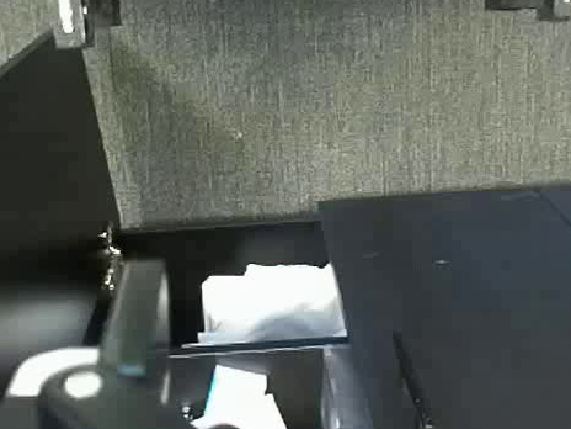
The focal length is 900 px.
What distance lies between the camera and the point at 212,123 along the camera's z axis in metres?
1.429

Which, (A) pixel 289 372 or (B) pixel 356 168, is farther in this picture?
(B) pixel 356 168

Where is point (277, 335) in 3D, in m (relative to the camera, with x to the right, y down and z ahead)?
(-0.013, 0.179, 1.334)

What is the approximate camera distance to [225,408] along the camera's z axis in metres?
0.969

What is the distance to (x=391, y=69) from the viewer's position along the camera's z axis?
1.414 meters

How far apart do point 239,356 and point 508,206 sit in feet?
1.778

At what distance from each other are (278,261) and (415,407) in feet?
1.957

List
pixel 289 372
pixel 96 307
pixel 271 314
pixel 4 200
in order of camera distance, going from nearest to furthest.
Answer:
1. pixel 4 200
2. pixel 289 372
3. pixel 96 307
4. pixel 271 314

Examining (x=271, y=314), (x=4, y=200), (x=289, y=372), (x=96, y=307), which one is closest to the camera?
(x=4, y=200)

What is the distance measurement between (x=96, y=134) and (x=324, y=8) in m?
0.395

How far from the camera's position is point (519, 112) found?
1440 millimetres

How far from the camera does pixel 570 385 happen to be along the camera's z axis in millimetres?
841

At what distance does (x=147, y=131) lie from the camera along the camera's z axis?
4.678ft

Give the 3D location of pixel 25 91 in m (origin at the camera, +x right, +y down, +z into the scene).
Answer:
(-0.278, -0.131, 0.953)

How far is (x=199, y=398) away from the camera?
38.17 inches

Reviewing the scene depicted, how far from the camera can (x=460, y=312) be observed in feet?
3.306

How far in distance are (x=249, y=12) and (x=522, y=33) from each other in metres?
0.421

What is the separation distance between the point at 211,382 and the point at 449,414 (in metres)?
0.278

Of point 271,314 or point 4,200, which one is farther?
point 271,314

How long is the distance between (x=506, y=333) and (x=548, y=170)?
1.937 ft

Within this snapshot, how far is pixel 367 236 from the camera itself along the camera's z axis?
127.4 centimetres

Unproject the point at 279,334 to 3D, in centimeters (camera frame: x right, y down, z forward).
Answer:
(-0.9, 18.0, 135.6)

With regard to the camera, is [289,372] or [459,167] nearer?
[289,372]
